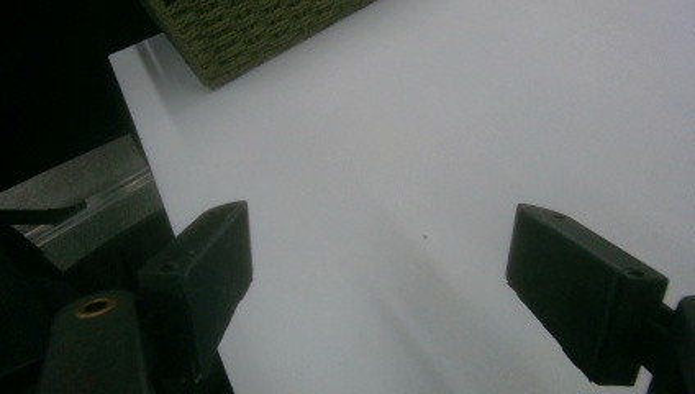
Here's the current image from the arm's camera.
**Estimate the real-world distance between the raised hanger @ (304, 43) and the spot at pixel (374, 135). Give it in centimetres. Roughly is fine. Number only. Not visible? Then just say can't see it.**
can't see it

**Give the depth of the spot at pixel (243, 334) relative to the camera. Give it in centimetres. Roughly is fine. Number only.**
20

